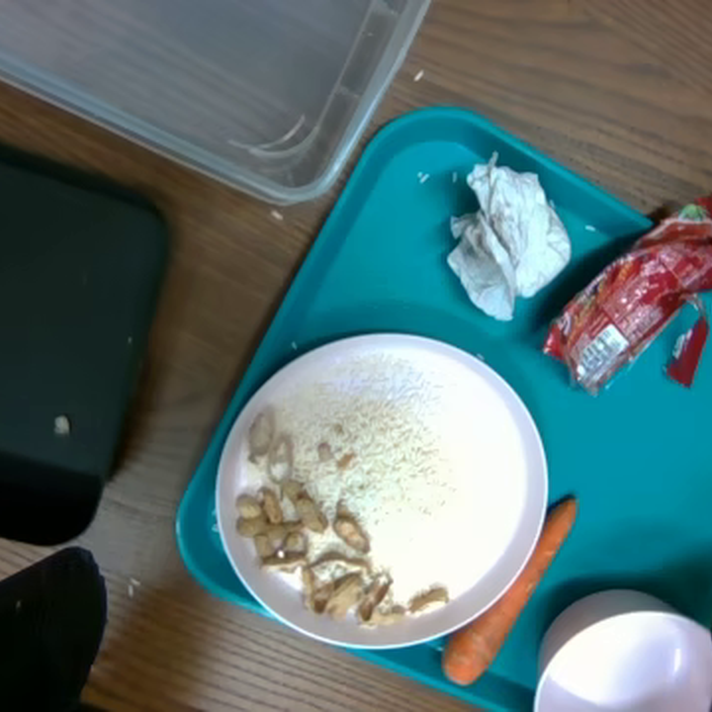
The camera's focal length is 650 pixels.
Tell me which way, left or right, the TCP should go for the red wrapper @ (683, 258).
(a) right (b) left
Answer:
(a) right
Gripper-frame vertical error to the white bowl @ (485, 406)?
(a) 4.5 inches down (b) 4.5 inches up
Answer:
(a) 4.5 inches down
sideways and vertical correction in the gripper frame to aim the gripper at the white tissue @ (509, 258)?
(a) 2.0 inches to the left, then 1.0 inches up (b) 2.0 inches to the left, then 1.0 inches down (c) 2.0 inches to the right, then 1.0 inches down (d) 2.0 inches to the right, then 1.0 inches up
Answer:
(c) 2.0 inches to the right, then 1.0 inches down
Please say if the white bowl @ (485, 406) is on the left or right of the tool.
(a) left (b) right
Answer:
(b) right
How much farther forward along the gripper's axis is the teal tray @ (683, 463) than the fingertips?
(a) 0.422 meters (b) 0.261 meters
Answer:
(b) 0.261 meters
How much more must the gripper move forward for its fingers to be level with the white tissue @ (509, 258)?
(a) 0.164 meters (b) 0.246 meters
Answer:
(b) 0.246 meters
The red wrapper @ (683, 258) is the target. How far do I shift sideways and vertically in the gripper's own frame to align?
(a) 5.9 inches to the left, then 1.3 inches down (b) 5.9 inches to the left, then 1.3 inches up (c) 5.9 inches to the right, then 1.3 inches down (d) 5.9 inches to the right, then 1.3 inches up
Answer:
(c) 5.9 inches to the right, then 1.3 inches down
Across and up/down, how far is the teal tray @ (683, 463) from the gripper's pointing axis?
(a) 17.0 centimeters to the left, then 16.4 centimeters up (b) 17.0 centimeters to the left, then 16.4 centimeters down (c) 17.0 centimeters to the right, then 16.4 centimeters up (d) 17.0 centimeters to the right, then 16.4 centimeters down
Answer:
(d) 17.0 centimeters to the right, then 16.4 centimeters down
